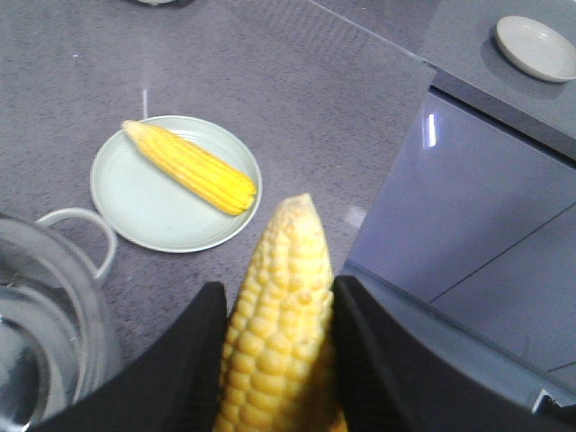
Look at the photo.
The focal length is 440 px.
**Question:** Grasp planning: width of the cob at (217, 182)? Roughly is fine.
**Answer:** 46 mm.

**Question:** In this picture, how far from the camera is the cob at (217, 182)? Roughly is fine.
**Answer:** 506 mm.

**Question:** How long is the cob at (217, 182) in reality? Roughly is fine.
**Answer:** 180 mm.

